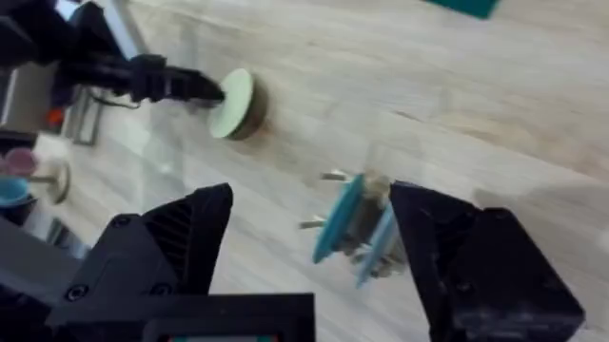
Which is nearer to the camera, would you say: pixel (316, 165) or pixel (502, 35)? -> pixel (502, 35)
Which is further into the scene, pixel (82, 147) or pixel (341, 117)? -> pixel (82, 147)
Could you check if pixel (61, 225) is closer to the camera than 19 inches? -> nope
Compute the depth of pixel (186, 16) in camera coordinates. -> 25.5 inches
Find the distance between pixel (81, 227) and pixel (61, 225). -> 5.7 inches
